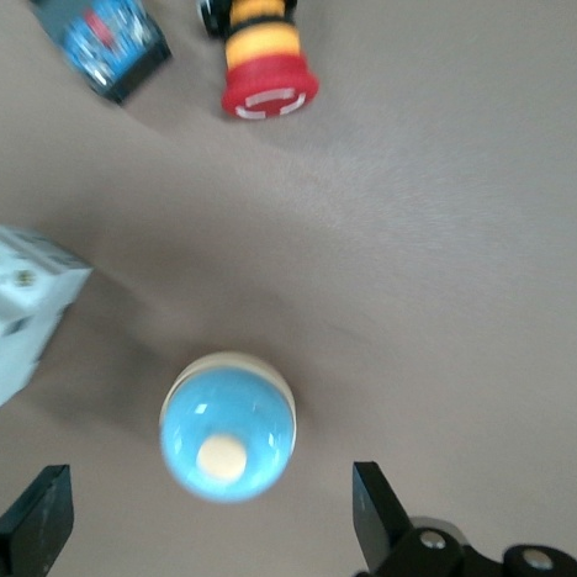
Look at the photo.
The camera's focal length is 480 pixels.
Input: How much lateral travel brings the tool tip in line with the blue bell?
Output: Right 4 millimeters.
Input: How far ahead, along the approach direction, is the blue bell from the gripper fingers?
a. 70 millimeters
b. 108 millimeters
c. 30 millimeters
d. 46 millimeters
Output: c
